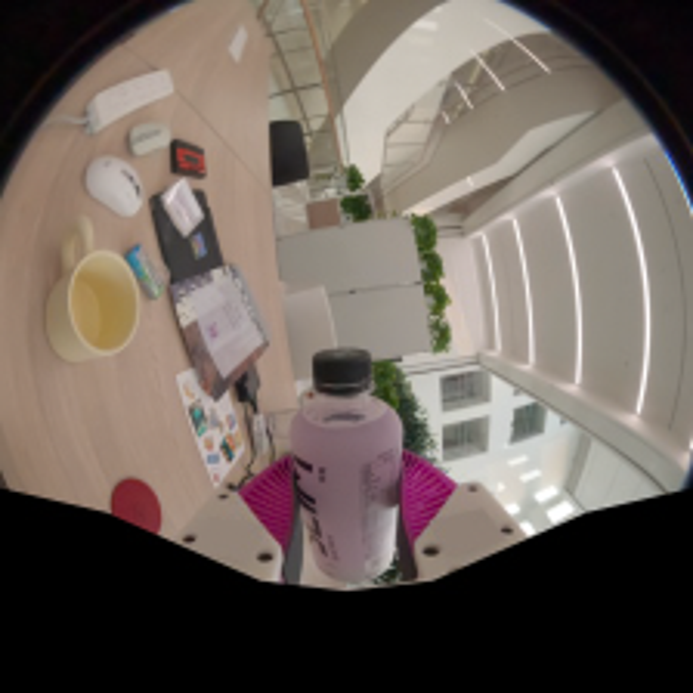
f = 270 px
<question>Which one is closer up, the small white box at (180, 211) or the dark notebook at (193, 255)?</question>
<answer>small white box</answer>
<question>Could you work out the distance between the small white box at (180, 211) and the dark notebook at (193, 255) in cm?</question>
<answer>8.9</answer>
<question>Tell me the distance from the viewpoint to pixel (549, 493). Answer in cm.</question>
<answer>391.2</answer>
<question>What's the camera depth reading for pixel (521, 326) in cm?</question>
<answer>561.8</answer>
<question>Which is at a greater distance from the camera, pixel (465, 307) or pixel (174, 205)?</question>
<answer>pixel (465, 307)</answer>
